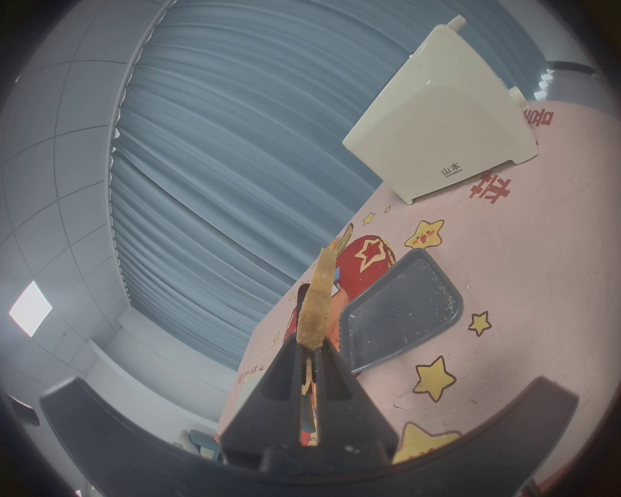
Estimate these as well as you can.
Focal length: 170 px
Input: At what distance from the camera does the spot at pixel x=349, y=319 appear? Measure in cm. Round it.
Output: Roughly 24 cm.
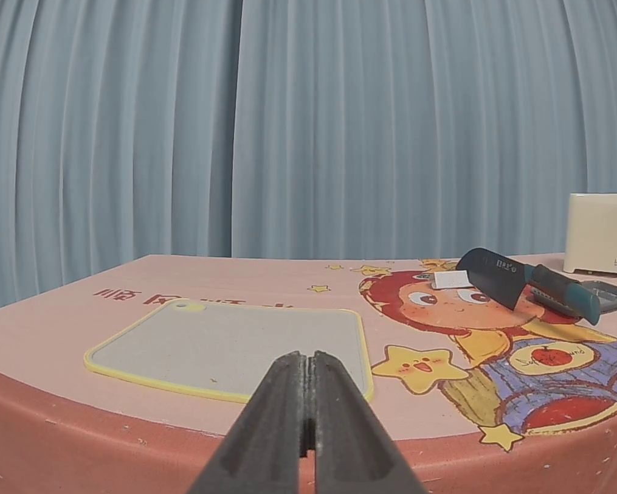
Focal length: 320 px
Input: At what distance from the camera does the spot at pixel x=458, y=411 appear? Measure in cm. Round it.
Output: Roughly 20 cm.
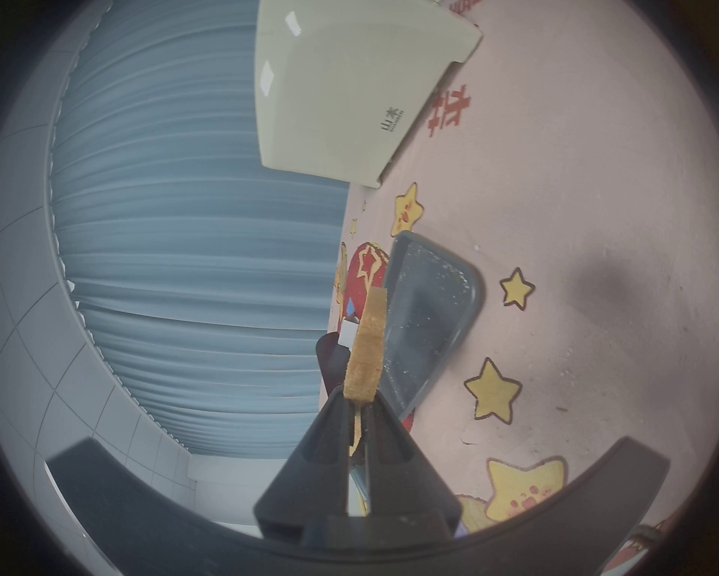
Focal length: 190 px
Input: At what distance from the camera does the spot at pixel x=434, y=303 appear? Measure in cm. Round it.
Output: Roughly 14 cm.
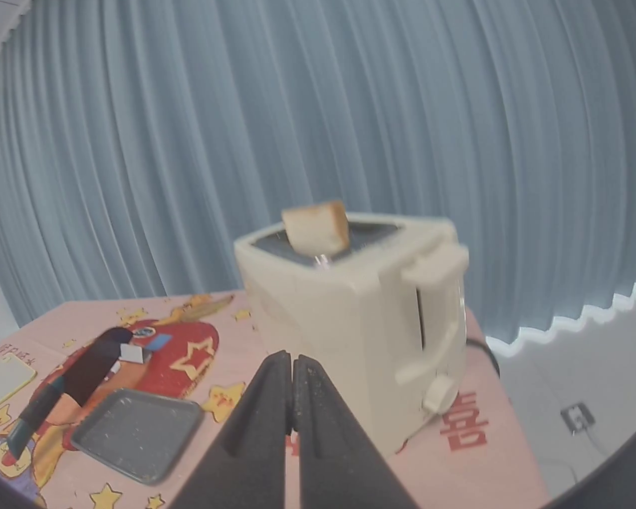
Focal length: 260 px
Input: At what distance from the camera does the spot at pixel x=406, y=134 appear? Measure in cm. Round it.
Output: Roughly 85 cm.
